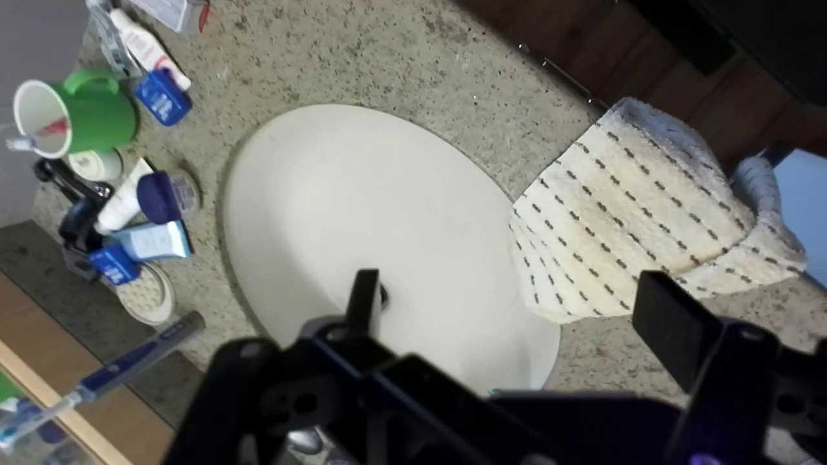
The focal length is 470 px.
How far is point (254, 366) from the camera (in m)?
0.101
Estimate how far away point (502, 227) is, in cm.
45.5
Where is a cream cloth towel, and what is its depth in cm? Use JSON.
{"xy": [630, 208], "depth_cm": 39.0}
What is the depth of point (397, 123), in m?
0.453
